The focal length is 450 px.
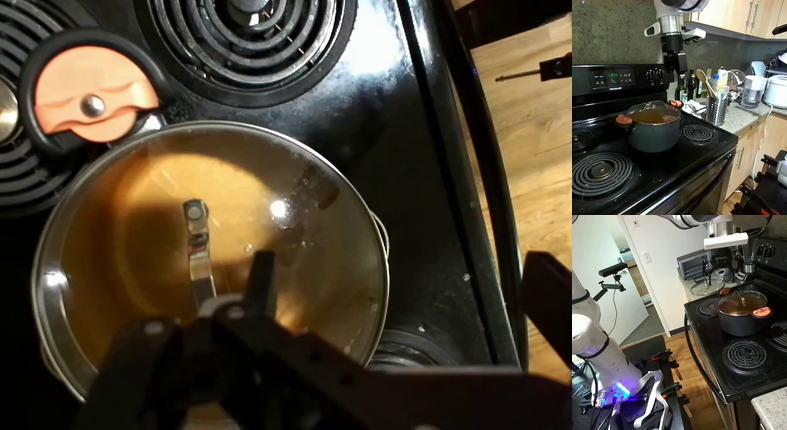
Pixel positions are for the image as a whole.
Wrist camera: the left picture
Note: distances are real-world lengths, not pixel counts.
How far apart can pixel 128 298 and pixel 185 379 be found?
326 mm

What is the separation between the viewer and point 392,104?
16.17 inches

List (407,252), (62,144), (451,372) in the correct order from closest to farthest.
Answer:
1. (451,372)
2. (62,144)
3. (407,252)

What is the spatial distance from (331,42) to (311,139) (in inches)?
3.32

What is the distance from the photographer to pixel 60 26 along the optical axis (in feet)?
1.205

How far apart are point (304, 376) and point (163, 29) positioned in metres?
0.366

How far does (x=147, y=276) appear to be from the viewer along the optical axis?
424 mm

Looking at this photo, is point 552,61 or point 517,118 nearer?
point 552,61

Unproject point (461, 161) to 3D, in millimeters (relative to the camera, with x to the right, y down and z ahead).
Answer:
(165, -50, 419)

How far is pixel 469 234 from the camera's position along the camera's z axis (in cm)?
43.6

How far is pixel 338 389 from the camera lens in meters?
0.082

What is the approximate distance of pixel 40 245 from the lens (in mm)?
287

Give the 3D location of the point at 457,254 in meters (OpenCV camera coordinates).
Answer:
(0.171, 0.039, 0.443)

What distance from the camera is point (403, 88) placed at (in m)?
0.408

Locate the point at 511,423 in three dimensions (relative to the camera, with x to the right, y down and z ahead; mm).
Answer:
(41, 38, 80)

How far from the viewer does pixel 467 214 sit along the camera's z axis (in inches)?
16.94

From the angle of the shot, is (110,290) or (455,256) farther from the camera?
(455,256)

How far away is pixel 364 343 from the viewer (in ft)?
1.059

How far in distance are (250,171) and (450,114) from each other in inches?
7.47

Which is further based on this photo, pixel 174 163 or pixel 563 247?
pixel 563 247

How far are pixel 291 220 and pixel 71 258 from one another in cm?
17.8

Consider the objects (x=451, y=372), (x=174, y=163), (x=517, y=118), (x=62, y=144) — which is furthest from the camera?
(x=517, y=118)

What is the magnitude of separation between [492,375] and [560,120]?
1539mm
